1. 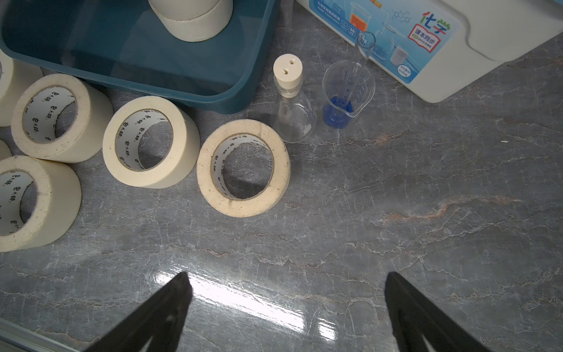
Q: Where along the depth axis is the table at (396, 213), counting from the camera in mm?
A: 261 mm
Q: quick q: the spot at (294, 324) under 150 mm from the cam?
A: no
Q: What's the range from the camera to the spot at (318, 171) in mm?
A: 277 mm
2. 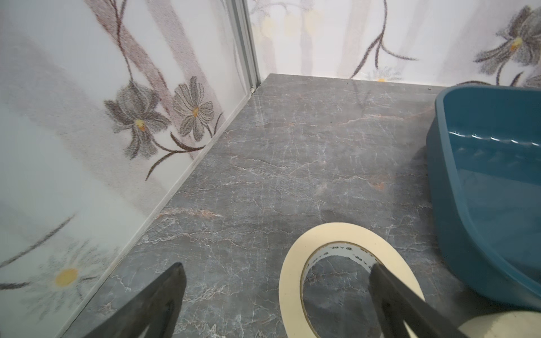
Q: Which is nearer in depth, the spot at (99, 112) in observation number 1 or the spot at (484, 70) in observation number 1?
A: the spot at (484, 70) in observation number 1
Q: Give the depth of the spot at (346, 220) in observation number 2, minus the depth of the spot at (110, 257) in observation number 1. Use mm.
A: -46 mm
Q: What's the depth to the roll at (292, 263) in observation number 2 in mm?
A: 175 mm
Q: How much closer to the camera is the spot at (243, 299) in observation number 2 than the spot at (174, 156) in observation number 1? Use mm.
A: 64 mm
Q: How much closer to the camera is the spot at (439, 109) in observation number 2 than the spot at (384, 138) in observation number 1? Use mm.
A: 50 mm
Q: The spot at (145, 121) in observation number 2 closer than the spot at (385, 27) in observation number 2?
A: yes
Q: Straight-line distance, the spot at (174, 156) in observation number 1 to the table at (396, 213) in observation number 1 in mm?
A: 299 mm
